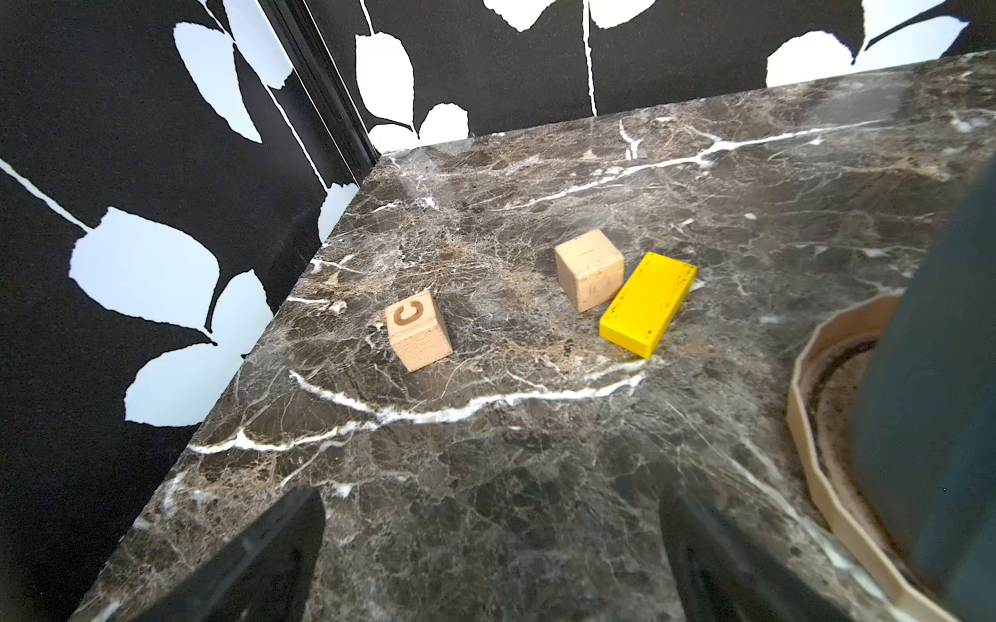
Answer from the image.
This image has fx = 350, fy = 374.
### left or right of the gripper, the yellow block at (641, 312)?
A) left
B) right
B

### how much further does the gripper need to advance to be level with the yellow block at (641, 312)
A) 10.1 centimeters
B) 5.4 centimeters
A

